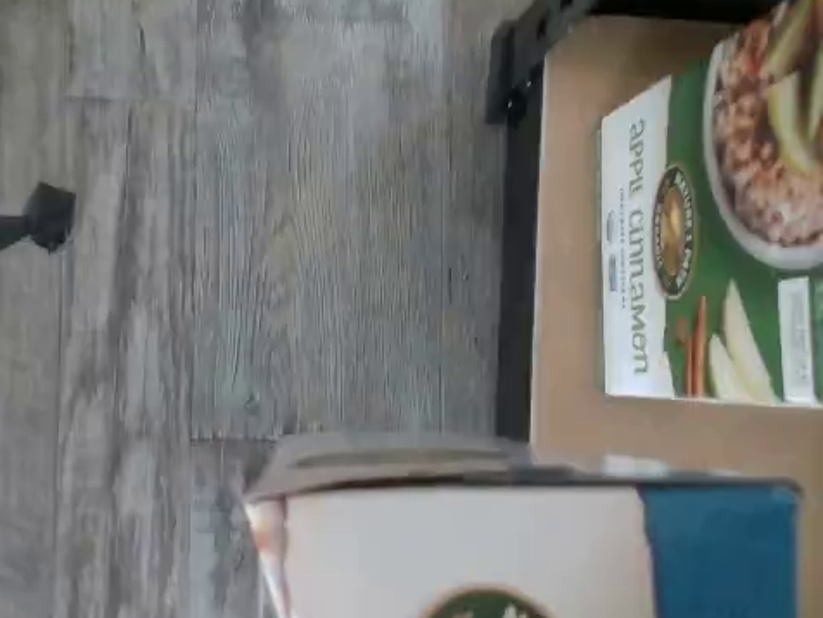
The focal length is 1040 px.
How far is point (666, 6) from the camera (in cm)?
45.8
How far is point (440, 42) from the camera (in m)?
0.562
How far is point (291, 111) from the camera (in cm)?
55.8
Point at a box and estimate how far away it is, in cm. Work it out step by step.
Position in the image: (709, 180)
Opposite edges: (709, 57), (709, 399)
Apparent size = 399 - 57 = 342 px
True size ~ 11.9 cm
Distance = focal length * true size / apparent size = 1040 * 11.9 / 342 = 36.2 cm
